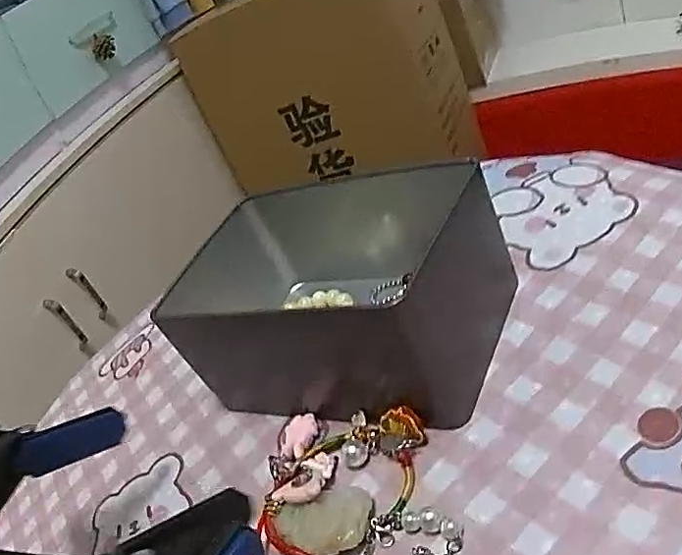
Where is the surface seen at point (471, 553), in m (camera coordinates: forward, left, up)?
(0.186, -0.041, -0.093)

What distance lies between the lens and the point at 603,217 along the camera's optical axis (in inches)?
11.21

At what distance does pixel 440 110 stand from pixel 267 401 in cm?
93.6

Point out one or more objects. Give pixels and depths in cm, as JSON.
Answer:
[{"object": "cardboard carton", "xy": [331, 73], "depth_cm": 106.0}]

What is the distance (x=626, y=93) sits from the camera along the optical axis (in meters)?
1.23

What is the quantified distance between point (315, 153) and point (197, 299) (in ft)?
2.99

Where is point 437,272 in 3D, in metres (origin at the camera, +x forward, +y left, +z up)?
(0.215, -0.034, 0.002)

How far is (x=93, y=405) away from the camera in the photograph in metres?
0.39

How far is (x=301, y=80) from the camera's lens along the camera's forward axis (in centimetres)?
108.3

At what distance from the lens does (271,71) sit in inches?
42.68

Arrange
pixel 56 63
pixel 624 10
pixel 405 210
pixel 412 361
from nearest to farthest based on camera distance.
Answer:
pixel 412 361 < pixel 405 210 < pixel 56 63 < pixel 624 10

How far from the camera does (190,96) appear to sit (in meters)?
1.19

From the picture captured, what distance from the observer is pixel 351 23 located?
0.98 meters

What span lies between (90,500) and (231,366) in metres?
0.13

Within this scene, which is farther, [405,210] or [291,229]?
[291,229]

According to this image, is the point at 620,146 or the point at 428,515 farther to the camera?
the point at 620,146

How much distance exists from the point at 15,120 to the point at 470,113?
955 millimetres

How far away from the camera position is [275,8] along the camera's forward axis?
3.274 feet
